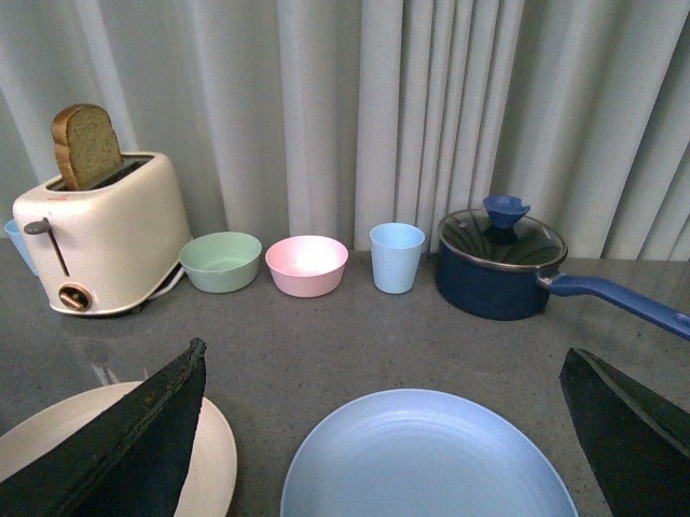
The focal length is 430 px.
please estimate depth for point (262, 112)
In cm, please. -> Estimated at 62.2 cm.
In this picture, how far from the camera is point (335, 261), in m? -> Somewhere near 0.629 m.
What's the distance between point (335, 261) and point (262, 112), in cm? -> Best guess: 24.1 cm.
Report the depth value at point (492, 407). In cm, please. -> About 43.1 cm.
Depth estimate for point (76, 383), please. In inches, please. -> That's 17.9 in.
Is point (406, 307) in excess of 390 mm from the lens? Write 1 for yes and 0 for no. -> 1
